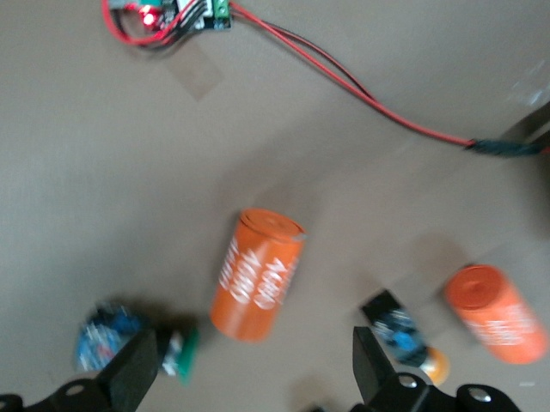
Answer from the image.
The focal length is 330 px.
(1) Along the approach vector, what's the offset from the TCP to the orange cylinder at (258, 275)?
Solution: 47 mm.
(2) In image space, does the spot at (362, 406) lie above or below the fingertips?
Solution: Below.
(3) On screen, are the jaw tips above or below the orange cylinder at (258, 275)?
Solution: Below.
